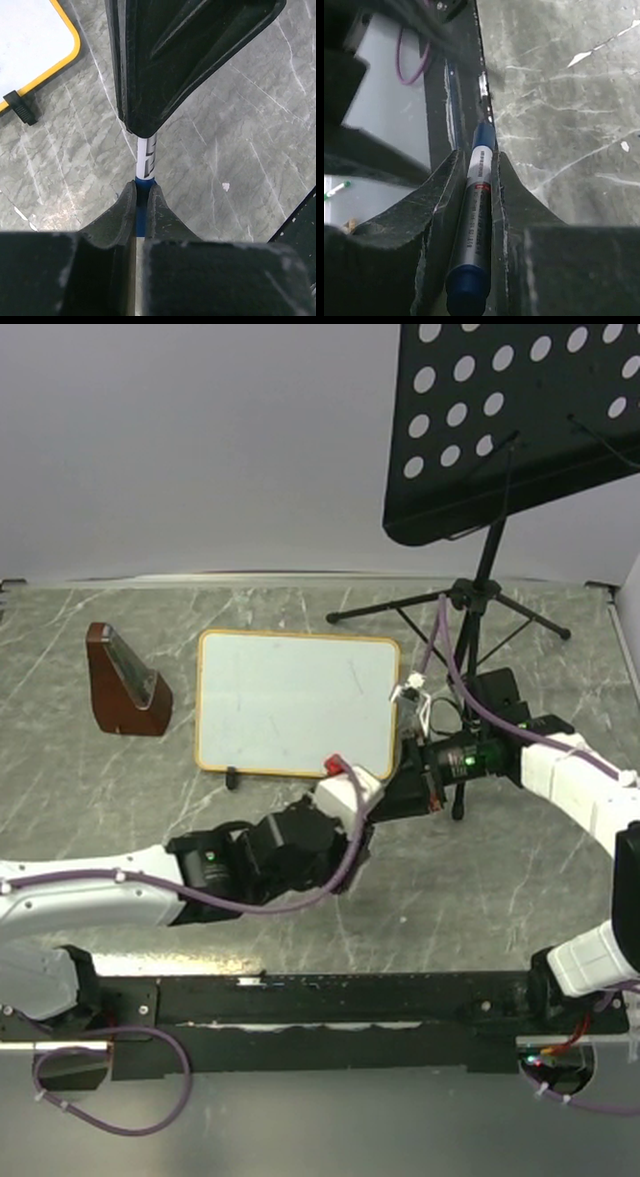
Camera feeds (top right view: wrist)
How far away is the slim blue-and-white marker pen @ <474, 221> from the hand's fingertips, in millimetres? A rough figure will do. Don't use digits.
forty-three millimetres
